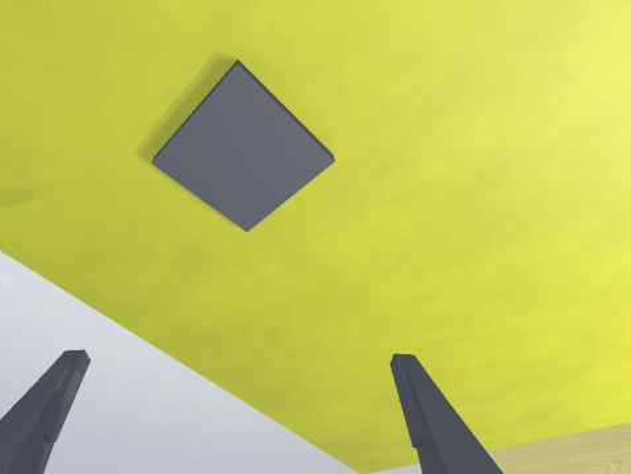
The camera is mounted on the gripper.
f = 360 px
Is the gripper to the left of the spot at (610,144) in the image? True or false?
true
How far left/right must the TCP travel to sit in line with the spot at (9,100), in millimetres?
left: 134
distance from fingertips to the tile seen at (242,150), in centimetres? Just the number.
12.7
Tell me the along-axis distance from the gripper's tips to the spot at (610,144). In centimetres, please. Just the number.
13.7
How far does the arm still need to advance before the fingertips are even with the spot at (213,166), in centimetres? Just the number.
12.6
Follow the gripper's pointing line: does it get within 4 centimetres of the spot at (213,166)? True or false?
true
